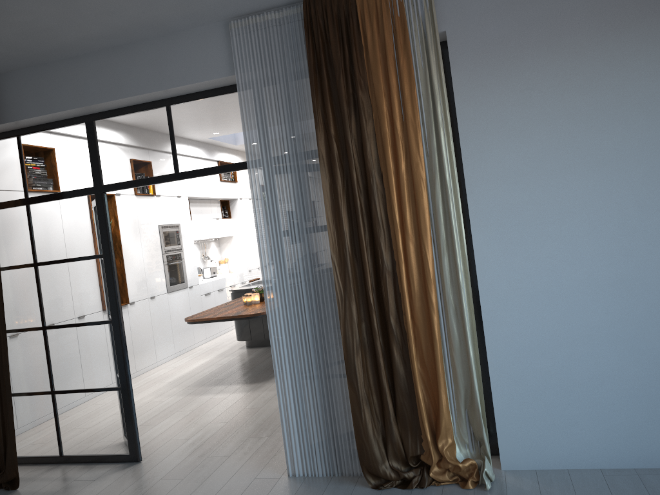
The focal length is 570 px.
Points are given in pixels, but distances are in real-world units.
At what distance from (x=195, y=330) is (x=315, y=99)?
6293 millimetres

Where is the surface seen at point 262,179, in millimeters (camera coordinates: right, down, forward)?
(-451, -352, 3789)

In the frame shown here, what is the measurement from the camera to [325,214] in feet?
11.5

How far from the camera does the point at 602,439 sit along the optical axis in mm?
3341

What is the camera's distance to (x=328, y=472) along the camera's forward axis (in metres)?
3.72

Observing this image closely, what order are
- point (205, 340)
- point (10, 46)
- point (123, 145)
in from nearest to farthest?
point (10, 46), point (123, 145), point (205, 340)

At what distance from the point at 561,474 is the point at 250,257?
8655mm

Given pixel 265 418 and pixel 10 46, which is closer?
pixel 10 46

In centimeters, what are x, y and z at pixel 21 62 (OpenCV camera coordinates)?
(-223, -123, 414)

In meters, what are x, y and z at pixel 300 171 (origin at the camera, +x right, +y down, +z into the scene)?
(-0.19, -0.39, 3.69)

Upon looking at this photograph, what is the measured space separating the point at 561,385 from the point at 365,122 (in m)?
1.96

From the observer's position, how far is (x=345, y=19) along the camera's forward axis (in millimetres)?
3542

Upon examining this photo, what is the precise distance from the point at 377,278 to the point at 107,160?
2307 mm

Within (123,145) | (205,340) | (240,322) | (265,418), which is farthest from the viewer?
(205,340)

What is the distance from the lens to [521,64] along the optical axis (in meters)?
3.37

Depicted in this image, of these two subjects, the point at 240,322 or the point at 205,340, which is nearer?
the point at 240,322

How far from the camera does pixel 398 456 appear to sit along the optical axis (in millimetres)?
3480

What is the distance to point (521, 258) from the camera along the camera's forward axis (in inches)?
134

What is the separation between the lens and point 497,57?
3.40 metres

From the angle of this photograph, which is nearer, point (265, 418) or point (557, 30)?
point (557, 30)

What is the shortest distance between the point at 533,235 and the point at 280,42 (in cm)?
199

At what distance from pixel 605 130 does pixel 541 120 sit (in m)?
0.35

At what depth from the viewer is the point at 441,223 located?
3.44m
